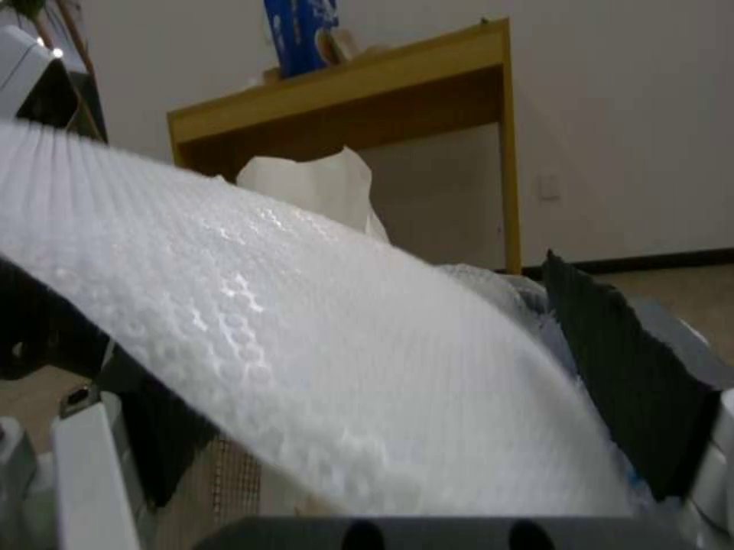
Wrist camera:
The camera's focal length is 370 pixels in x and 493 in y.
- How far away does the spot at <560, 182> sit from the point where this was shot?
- 1.65 m
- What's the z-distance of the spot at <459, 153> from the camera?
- 1.68 m
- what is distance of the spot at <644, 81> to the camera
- 1.51 m
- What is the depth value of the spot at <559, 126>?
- 1.61 m
